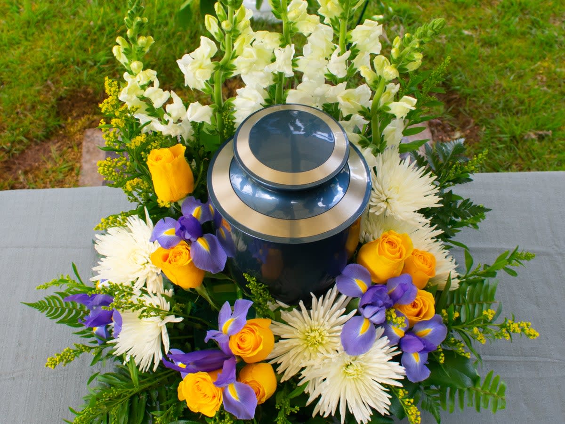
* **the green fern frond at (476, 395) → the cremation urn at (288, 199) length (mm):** 289
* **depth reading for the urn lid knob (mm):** 716
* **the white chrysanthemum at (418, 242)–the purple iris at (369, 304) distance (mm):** 119
